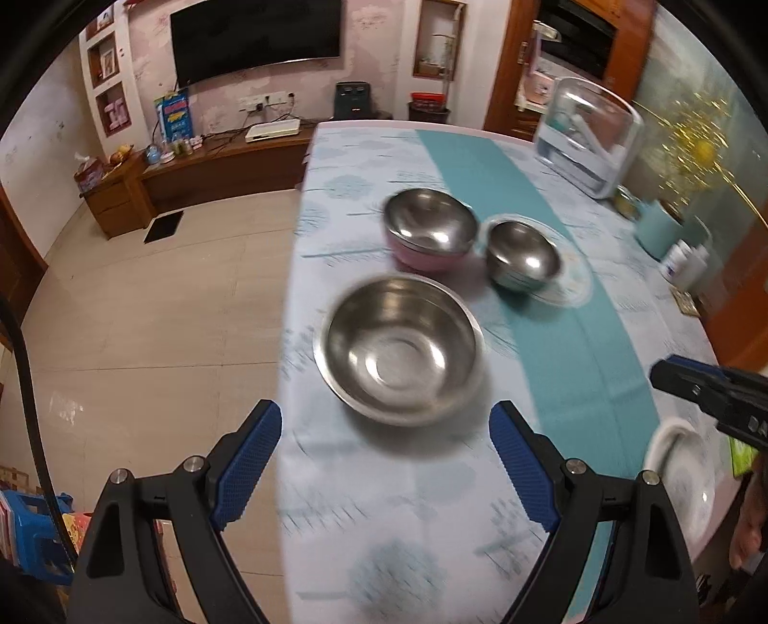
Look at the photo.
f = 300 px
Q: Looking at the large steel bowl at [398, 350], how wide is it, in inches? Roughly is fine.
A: 6 inches
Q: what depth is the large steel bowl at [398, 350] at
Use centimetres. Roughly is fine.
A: 30 centimetres
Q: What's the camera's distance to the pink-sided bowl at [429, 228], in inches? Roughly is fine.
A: 14 inches
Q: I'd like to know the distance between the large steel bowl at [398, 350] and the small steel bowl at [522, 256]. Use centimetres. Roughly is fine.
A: 22 centimetres
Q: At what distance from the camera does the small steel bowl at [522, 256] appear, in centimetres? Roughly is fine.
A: 36 centimetres
